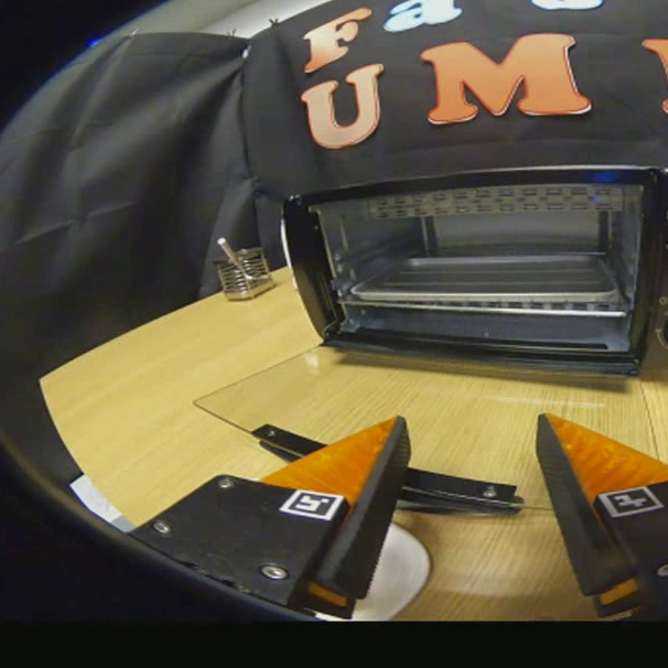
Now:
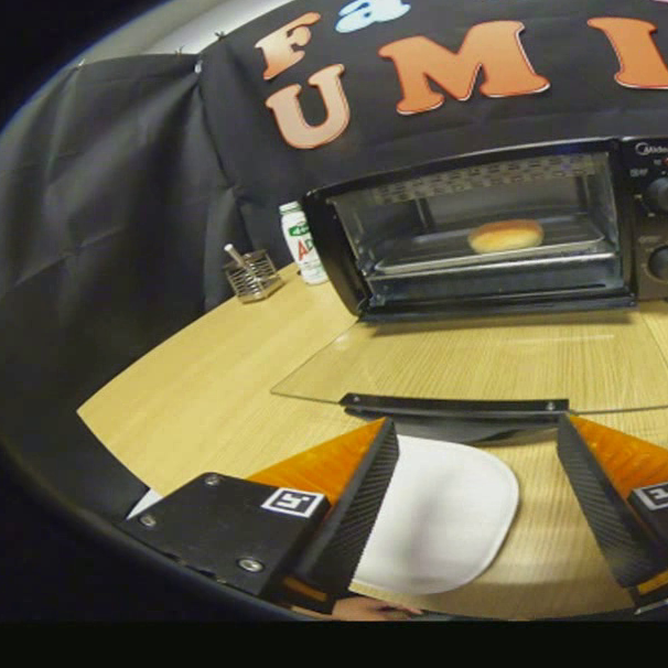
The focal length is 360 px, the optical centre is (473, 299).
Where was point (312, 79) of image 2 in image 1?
[350, 77]
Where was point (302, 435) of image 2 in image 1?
[233, 456]
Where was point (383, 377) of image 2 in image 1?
[330, 413]
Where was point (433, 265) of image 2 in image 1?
[416, 297]
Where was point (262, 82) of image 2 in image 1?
[302, 74]
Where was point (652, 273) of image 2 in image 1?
[665, 341]
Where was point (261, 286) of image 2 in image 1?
[250, 285]
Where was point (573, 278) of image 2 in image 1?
[573, 332]
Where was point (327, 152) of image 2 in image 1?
[351, 154]
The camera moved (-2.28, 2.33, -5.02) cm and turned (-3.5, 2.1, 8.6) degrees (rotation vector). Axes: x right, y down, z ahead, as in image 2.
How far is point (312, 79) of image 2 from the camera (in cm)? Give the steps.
In image 1: (350, 77)
Lens distortion: too large to triangulate
Depth by eye ≈ 79.0 cm
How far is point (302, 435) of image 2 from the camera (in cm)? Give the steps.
In image 1: (233, 456)
Lens distortion: too large to triangulate
Depth by eye ≈ 24.3 cm
